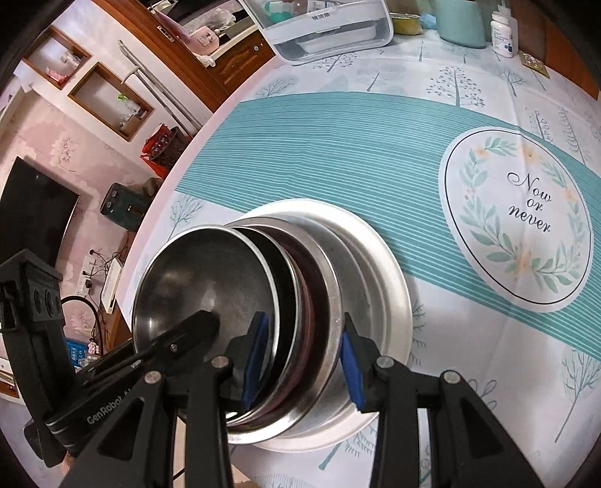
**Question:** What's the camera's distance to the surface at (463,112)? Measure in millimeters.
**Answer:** The estimated depth of the surface at (463,112) from the camera is 182 millimeters.

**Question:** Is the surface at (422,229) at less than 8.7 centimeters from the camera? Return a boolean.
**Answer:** false

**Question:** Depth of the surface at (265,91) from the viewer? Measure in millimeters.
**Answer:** In camera coordinates, the surface at (265,91) has a depth of 364 millimeters.

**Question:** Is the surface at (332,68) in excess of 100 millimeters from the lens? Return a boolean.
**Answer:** true

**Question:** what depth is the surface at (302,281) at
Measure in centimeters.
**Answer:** From where the picture was taken, the surface at (302,281) is about 11.5 centimeters away.

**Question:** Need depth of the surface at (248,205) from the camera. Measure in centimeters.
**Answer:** Looking through the camera, the surface at (248,205) is about 26.0 centimeters away.

